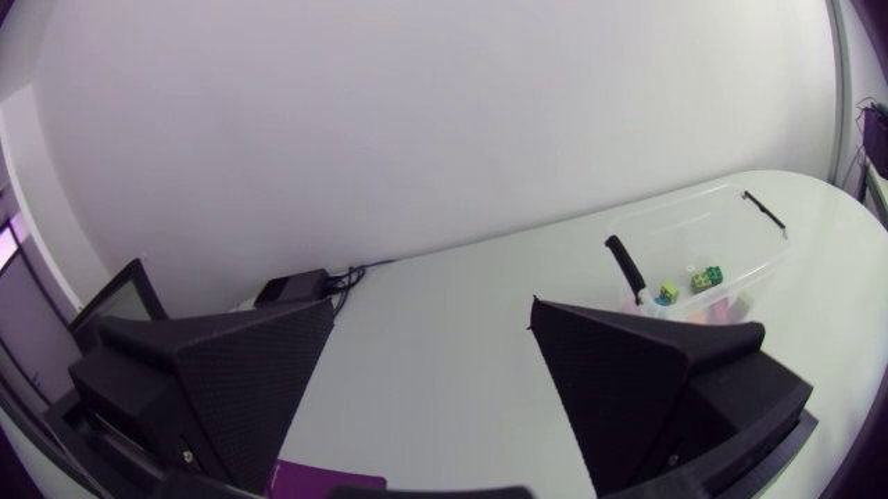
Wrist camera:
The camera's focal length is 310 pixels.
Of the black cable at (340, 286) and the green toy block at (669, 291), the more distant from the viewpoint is the black cable.
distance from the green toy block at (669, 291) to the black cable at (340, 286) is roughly 77.9 centimetres
